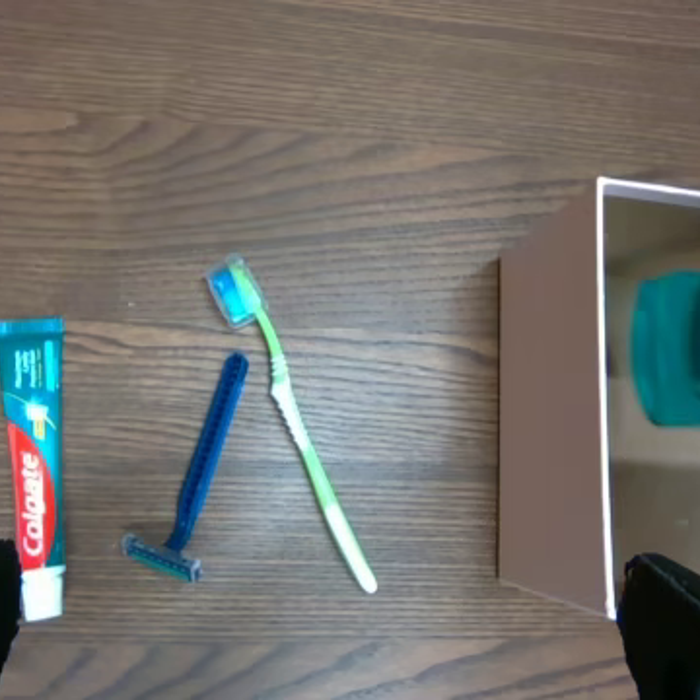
Could you tell me how far to the left or right the blue razor at [166, 560] is from the fingers? Use inches.
=> left by 2.9
Lateral offset, tool tip to the toothpaste tube at [28, 339]? Use inches.
=> left by 5.8
How far is the green toothbrush at [230, 280] from the end of the gripper fingers? Use inches. Just the number.
=> 10.1
